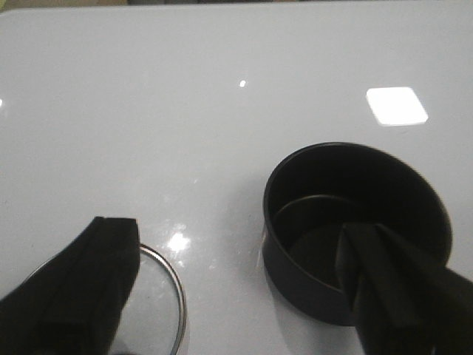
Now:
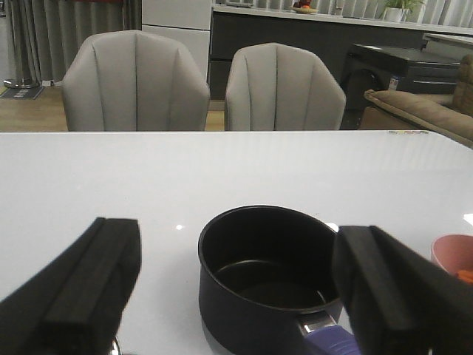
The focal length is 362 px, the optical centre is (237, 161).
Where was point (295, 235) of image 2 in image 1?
[380, 180]
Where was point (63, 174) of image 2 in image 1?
[120, 69]
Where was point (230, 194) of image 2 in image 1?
[302, 101]
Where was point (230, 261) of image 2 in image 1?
[298, 196]
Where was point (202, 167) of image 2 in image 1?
[271, 61]
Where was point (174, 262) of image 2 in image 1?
[238, 191]
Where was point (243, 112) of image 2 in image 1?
out of view
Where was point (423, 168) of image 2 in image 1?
out of view
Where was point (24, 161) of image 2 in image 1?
[79, 49]
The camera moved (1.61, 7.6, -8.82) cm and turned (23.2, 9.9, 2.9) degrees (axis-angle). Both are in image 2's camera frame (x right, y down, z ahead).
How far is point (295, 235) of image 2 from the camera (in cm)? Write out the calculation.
In image 1: (380, 180)
Lens distortion: small
Corrected for the turn = (380, 180) rotated by (-23.2, -9.9, -2.9) degrees = (327, 327)
Disparity in y = 327 - 235 = 92 px
Pixels from centre = 327 - 161 = 166 px
Depth = (focal length * move down - pixels from centre * move ahead) / disparity = (362 * 7.6 - 166 * (-8.82)) / 92 = (2751.2 - (-1464.12)) / 92 = 4215.32 / 92 = 45.8 cm
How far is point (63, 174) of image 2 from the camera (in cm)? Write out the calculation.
In image 1: (120, 69)
Lens distortion: small
Corrected for the turn = (120, 69) rotated by (-23.2, -9.9, -2.9) degrees = (47, 225)
Disparity in y = 225 - 174 = 51 px
Pixels from centre = 225 - 161 = 64 px
Depth = (focal length * move down - pixels from centre * move ahead) / disparity = (362 * 7.6 - 64 * (-8.82)) / 51 = (2751.2 - (-564.48)) / 51 = 3315.68 / 51 = 65.0 cm
